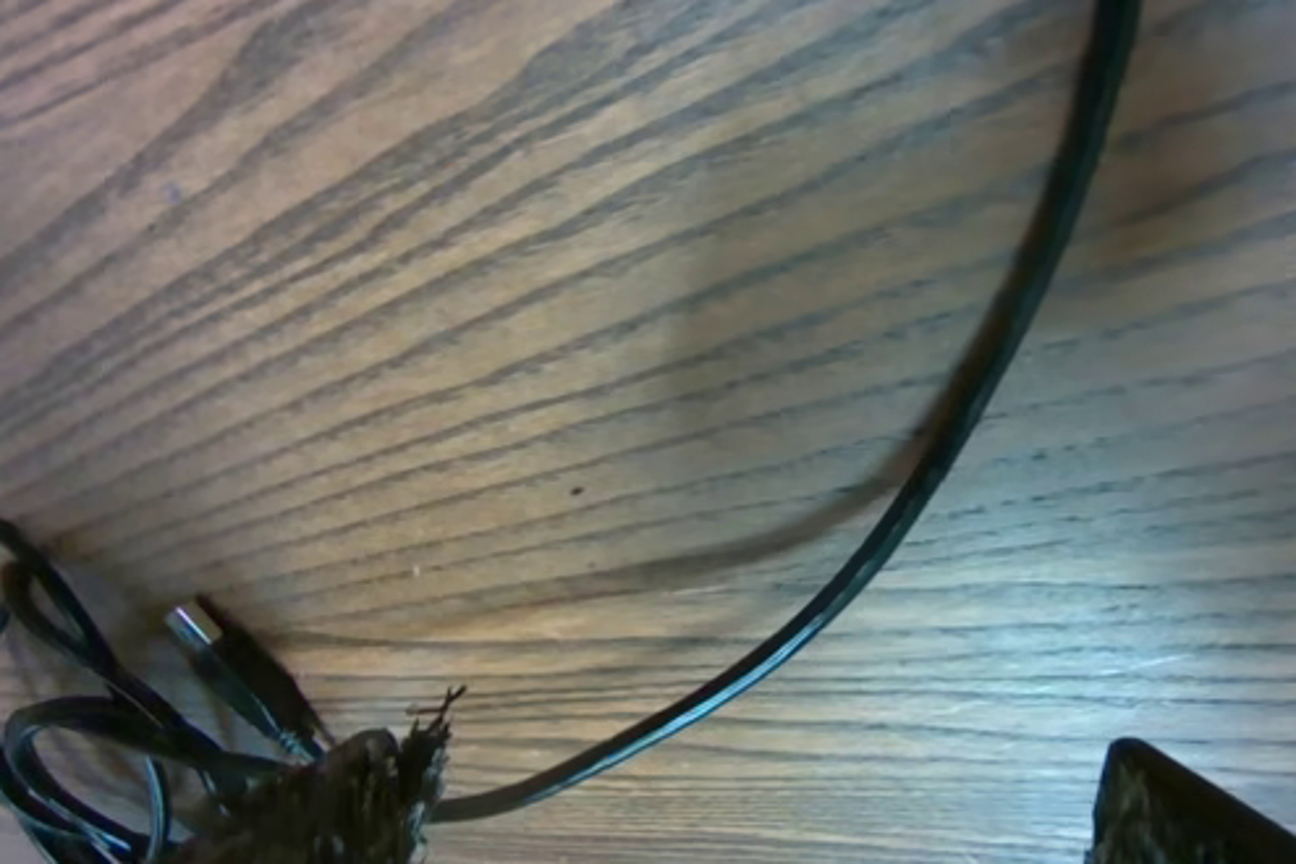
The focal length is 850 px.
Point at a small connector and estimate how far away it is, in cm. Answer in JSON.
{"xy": [242, 671], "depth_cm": 21.8}
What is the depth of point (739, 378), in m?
0.147
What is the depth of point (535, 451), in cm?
16.6
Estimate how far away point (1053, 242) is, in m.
0.122
